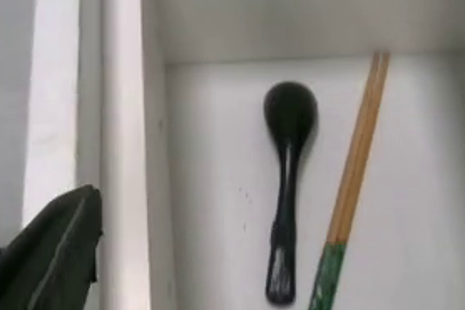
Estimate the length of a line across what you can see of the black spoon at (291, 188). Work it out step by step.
Real span ≈ 15.3 cm
Edge pixels: (291, 82), (291, 302)
Span in the image = 302 - 82 = 220 px
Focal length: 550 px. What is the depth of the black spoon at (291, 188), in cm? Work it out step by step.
Depth = focal length × real span / span in the image = 550 × 15.3 / 220 = 38.2 cm
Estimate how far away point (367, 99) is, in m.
0.40
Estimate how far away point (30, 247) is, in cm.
9.8
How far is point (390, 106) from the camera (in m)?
0.41
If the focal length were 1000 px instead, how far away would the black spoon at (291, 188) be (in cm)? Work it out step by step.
Depth = focal length × real span / span in the image = 1000 × 15.3 / 220 = 69.5 cm
